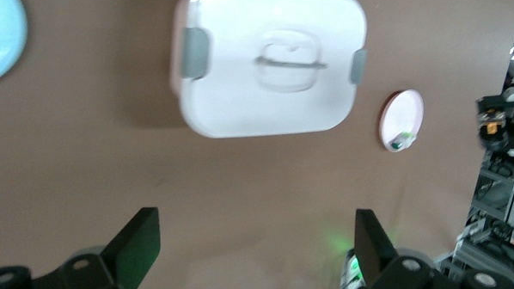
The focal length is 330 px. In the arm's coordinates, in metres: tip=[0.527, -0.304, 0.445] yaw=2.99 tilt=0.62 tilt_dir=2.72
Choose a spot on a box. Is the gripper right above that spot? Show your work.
Box: at (271, 63)
Going straight down, the gripper lands at: (110, 85)
Gap right in the image ≈ 0.203 m
Gap up in the image ≈ 0.033 m
Image right, in the arm's axes = (cos(yaw), sin(yaw)) = (cos(2.99), sin(2.99)) = (-0.989, 0.151)
Image up, in the arm's axes = (-sin(yaw), cos(yaw)) = (-0.151, -0.989)
Move = gap right * image right + gap up * image up = 0.203 * (-0.989, 0.151) + 0.033 * (-0.151, -0.989) = (-0.206, -0.002) m
Goal = tip + move = (0.527, -0.304) + (-0.206, -0.002) = (0.321, -0.306) m
Length of the move = sqrt((-0.206)^2 + (-0.002)^2) = 0.206 m
Lined up (within 0.02 m)? 0.206 >= 0.02, so no
